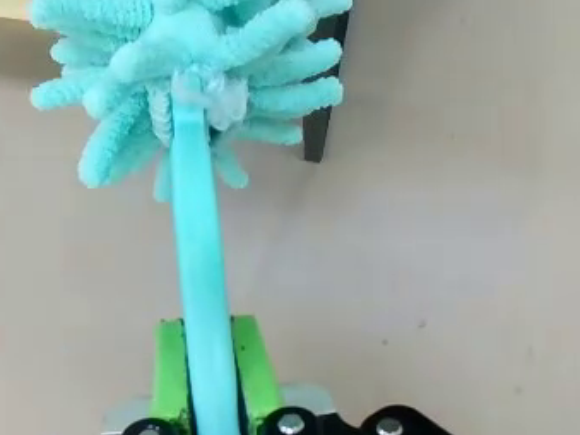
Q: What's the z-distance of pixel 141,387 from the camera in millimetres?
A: 383 millimetres.
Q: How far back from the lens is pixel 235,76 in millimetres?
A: 134 millimetres.
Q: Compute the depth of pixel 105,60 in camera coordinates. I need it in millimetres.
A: 139 millimetres.
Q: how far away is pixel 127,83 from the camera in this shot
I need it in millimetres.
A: 130 millimetres.
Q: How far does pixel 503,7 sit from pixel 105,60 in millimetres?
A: 325 millimetres.
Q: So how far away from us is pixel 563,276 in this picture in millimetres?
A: 358 millimetres.
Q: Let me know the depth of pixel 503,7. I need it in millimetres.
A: 384 millimetres.
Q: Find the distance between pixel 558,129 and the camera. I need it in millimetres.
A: 369 millimetres.
